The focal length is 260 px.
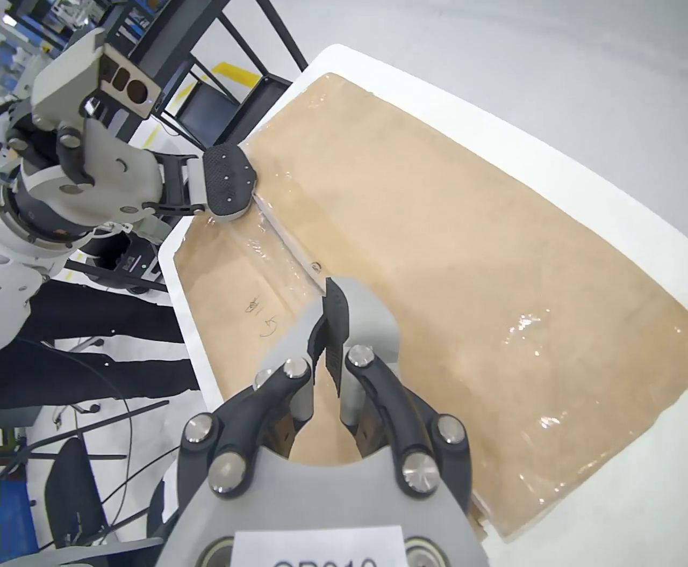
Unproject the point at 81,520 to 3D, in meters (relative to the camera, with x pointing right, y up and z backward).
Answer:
(-0.773, -0.736, -0.698)

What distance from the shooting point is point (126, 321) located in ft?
2.50

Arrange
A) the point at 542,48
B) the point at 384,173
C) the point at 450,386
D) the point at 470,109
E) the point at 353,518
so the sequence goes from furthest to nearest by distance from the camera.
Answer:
the point at 542,48, the point at 470,109, the point at 384,173, the point at 450,386, the point at 353,518

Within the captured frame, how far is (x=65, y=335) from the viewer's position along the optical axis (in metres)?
0.62

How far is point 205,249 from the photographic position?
23.5 cm

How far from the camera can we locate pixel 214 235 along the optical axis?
231mm

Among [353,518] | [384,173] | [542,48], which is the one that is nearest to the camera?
[353,518]

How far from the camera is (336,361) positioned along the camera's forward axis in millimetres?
99

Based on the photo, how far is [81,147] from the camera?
0.421 ft

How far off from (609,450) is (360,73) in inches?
22.13

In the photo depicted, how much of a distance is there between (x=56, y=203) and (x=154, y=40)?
0.75 m

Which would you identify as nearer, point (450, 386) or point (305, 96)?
point (450, 386)

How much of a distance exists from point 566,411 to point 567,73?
129.0 cm

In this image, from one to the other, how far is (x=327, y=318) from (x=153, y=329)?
3.156 feet

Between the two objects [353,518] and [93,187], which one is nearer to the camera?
[353,518]

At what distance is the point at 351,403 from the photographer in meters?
0.08

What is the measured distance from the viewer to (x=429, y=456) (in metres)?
0.06

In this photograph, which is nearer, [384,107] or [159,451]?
[384,107]

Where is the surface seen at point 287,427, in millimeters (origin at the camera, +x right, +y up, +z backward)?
(-14, -44, -76)

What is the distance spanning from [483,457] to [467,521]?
8.0 centimetres

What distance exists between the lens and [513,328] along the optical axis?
11.8 cm

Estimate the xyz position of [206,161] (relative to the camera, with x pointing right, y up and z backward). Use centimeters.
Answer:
(-10.2, 9.2, -20.2)

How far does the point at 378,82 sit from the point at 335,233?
0.40 m
